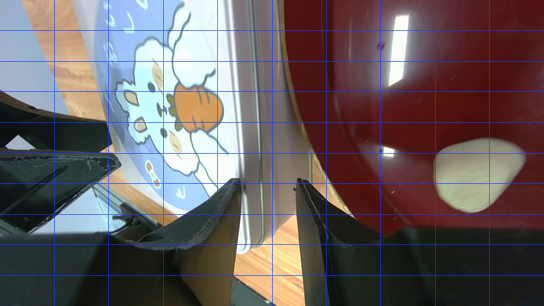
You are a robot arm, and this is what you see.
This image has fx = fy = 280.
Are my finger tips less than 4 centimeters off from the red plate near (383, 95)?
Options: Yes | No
No
